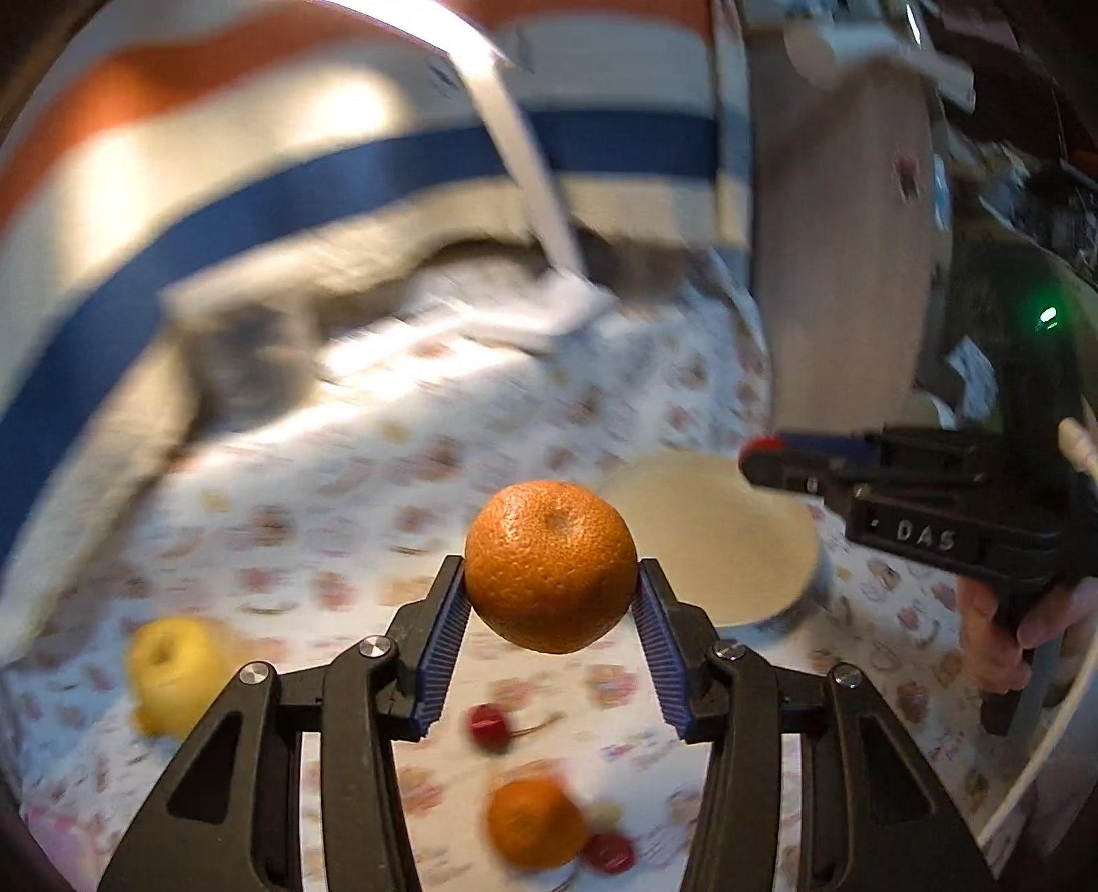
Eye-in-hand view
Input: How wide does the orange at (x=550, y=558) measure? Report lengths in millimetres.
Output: around 46 mm
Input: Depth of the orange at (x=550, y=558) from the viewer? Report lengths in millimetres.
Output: around 103 mm
